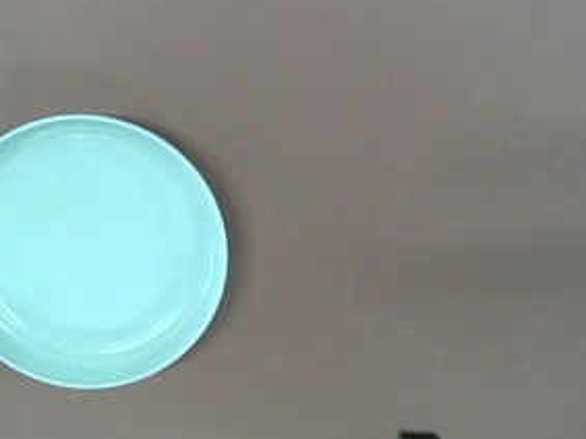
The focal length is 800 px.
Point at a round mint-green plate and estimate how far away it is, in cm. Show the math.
Pixel: (83, 247)
Edges: (83, 114), (83, 388)
Apparent size = 388 − 114 = 274 px
Actual size ≈ 20.0 cm
Depth = focal length × actual size / apparent size = 800 × 20.0 / 274 = 58.4 cm
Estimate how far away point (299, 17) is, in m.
0.541
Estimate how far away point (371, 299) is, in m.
0.581
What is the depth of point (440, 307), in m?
0.581
